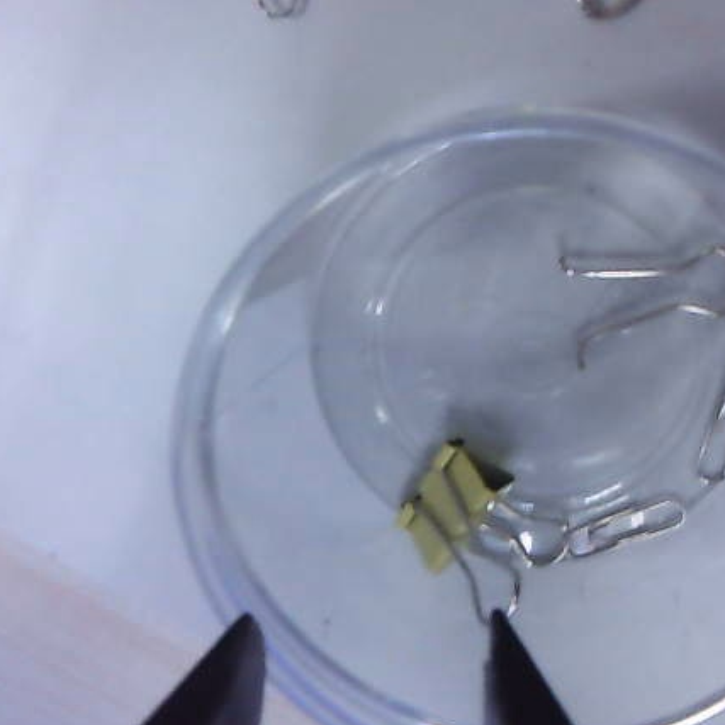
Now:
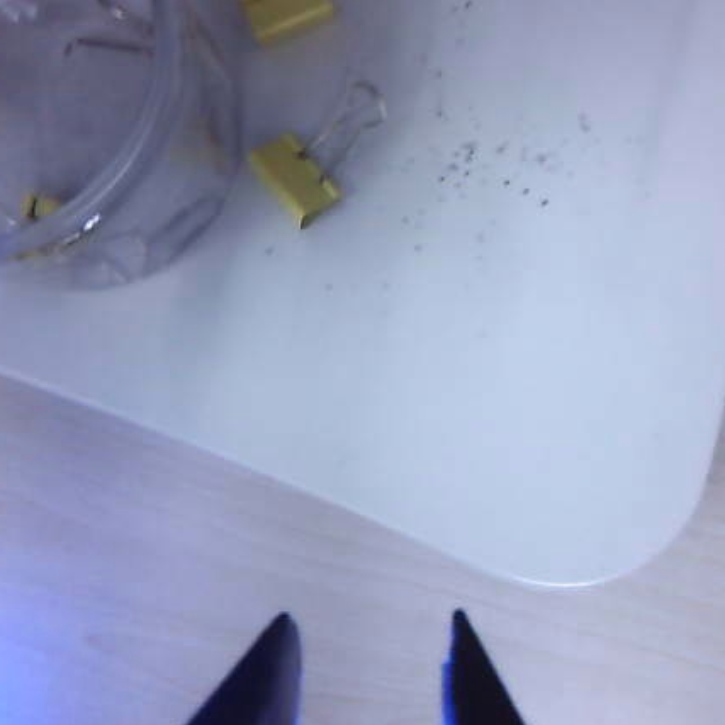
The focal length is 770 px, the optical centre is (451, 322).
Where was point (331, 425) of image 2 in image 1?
out of view
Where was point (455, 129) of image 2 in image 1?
out of view
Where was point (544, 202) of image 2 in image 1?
out of view
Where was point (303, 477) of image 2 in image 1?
out of view
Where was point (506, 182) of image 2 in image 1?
out of view
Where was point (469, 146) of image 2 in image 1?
out of view
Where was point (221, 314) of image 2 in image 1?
out of view
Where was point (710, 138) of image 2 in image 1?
out of view
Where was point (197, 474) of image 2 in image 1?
out of view
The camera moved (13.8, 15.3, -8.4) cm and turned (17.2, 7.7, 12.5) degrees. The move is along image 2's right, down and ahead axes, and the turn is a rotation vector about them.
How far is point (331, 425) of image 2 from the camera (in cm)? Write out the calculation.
Same point in image 1: out of view, so can't triangulate
Depth: about 23.8 cm
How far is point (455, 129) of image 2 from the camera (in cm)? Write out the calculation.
Same point in image 1: out of view, so can't triangulate
Depth: about 24.4 cm
